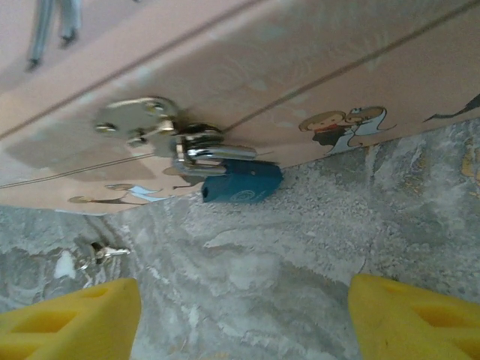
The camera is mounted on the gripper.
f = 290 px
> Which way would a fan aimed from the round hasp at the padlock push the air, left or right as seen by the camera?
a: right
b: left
a
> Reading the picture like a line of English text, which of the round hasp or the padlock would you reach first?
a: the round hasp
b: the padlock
a
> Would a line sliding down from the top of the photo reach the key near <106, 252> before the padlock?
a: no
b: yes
a
